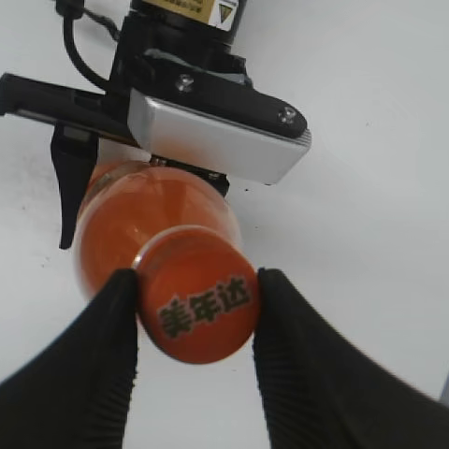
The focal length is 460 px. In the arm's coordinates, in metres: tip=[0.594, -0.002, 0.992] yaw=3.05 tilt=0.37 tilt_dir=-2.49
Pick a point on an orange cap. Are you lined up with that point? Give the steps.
Orange cap: pixel (197, 306)
Going straight down, the gripper lands at: (198, 304)
Gap right in the image ≈ -0.006 m
Gap up in the image ≈ 0.006 m
Image right, in the arm's axes = (cos(yaw), sin(yaw)) = (cos(3.05), sin(3.05)) = (-0.996, 0.091)
Image up, in the arm's axes = (-sin(yaw), cos(yaw)) = (-0.091, -0.996)
Move = gap right × image right + gap up × image up = -0.006 × (-0.996, 0.091) + 0.006 × (-0.091, -0.996) = (0.005, -0.007) m
New position = tip + move = (0.594, -0.002) + (0.005, -0.007) = (0.599, -0.009) m
Length of the move = √(0.005² + (-0.007)²) = 0.009 m
Lined up (within 0.02 m)? 0.009 < 0.02, so yes
